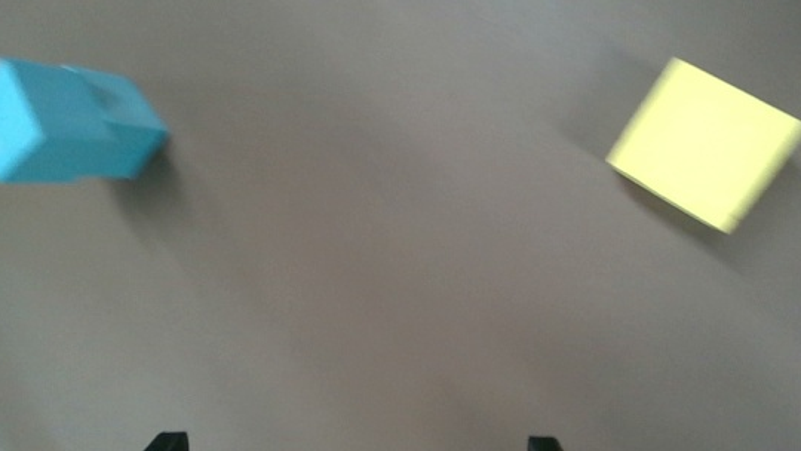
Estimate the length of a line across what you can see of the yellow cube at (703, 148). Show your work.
Actual size ≈ 6.2 cm
Edges: (670, 205), (739, 89)
Size in the image = √((739 - 670)² + (205 - 89)²) = 135 px
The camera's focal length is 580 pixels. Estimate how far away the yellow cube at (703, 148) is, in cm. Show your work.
Depth = focal length · actual size / size in the image = 580 · 6.2 / 135 = 26.6 cm
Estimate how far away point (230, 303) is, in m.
0.462
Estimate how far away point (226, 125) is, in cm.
45.3
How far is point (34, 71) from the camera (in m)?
0.404
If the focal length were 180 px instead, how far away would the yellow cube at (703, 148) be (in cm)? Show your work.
Depth = focal length · actual size / size in the image = 180 · 6.2 / 135 = 8.3 cm
